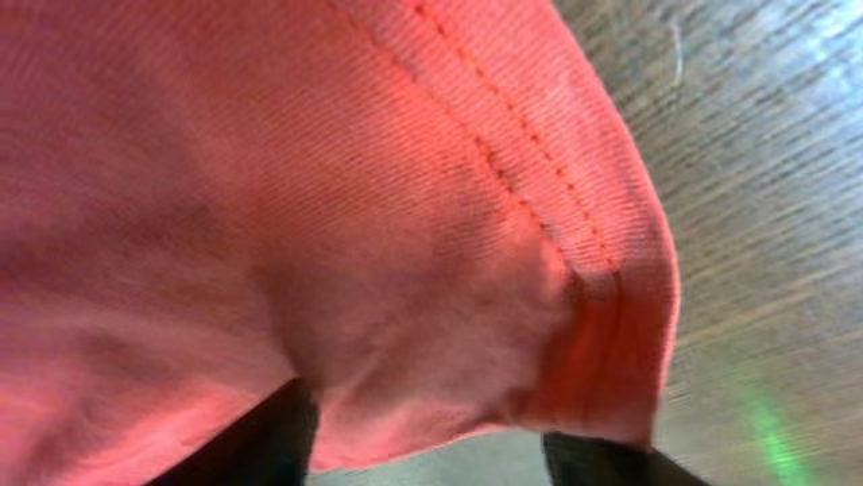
Prompt: tool tip to the red cloth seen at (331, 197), in tool frame
A rough figure will do.
Response: 1cm left; 5cm up; 1cm back.

